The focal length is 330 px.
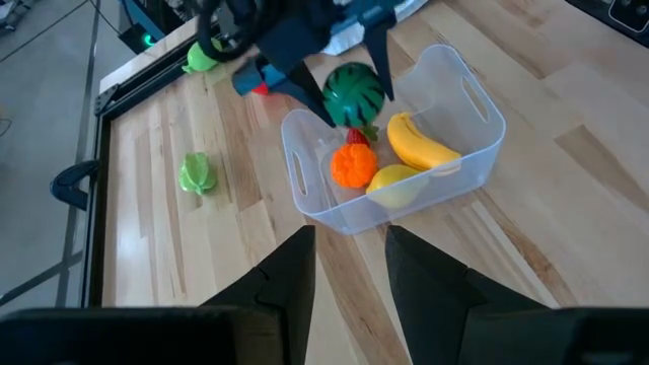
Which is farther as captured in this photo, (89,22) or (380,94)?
(89,22)

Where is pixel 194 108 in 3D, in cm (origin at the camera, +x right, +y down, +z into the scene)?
(-23.4, -13.6, 57.6)

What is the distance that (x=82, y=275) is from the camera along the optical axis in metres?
0.47

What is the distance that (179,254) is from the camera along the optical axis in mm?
438

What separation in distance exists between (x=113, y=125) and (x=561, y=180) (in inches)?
29.45

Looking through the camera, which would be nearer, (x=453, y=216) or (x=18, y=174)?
(x=453, y=216)

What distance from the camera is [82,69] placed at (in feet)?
9.52

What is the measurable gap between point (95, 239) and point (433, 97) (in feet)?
1.74

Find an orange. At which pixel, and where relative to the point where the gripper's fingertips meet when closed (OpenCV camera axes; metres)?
(354,164), offset (0.020, -0.043, 0.252)

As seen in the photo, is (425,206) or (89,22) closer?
(425,206)

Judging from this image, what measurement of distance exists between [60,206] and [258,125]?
2.27 metres

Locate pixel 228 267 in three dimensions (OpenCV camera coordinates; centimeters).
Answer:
(-12.0, 9.9, 40.0)

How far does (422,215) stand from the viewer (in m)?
0.34

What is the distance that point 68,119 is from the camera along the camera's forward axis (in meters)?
2.58

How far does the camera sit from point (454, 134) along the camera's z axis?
14.47 inches

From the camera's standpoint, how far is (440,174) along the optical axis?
0.29 meters

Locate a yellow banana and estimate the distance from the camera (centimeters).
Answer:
(418, 144), 33.4 centimeters

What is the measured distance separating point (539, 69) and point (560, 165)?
0.12 metres

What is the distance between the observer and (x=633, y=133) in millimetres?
300
